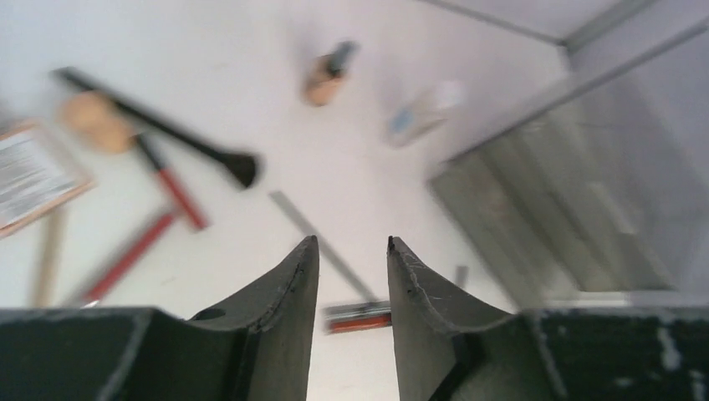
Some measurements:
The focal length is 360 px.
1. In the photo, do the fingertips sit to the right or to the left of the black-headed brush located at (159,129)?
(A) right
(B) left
(A)
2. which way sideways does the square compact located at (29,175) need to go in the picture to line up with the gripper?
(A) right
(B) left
(A)
